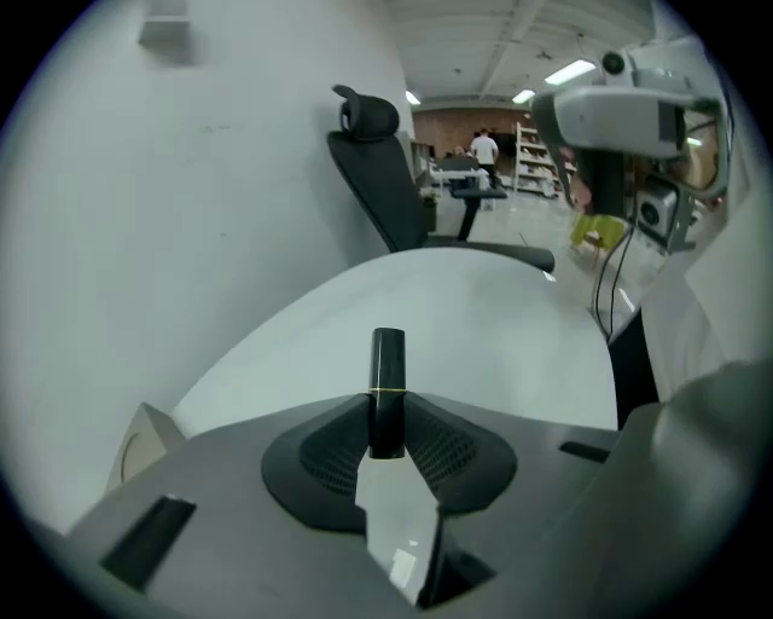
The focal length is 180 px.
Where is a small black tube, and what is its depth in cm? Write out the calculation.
Pixel: (388, 358)
Edges: (370, 393), (404, 393)
Span in pixels = 404 - 370 = 34 px
True span ~ 2.0 cm
Depth = focal length * true span / span in pixels = 180 * 2.0 / 34 = 10.6 cm
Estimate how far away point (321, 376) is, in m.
0.174
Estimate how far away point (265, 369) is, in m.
0.186
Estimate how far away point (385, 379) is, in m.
0.106
